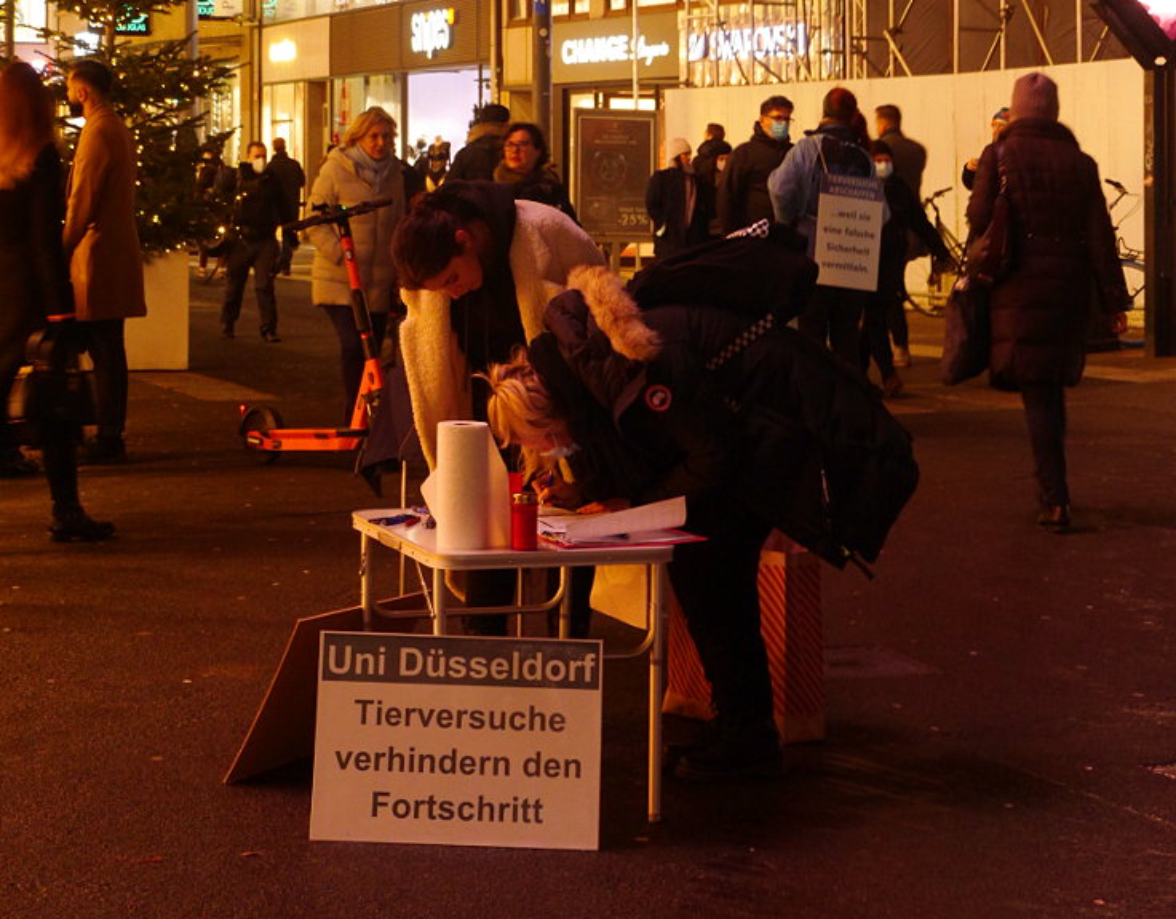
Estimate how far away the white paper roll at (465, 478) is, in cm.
532.8
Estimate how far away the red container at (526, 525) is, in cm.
528.9
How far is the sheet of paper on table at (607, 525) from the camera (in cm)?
544.9
